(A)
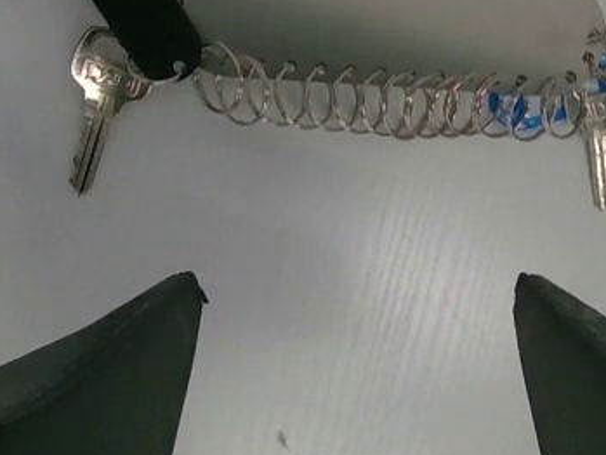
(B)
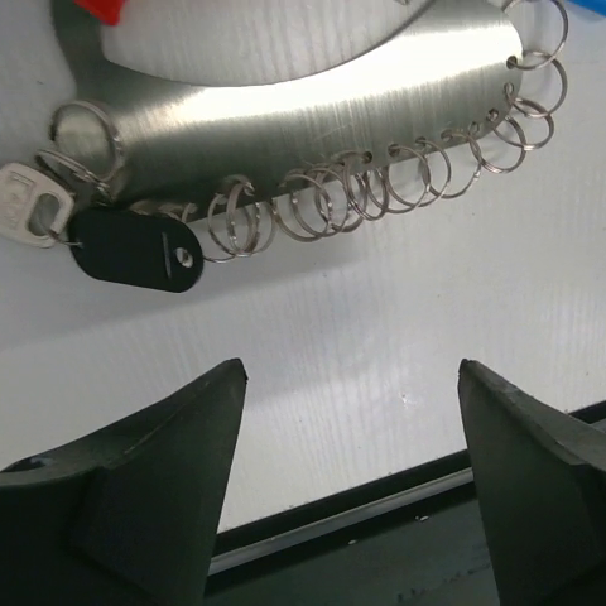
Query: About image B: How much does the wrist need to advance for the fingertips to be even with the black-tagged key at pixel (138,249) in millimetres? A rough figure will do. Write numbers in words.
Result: Twenty-six millimetres
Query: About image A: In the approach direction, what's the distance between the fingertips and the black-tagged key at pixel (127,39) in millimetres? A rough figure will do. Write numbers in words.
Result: Ninety-one millimetres
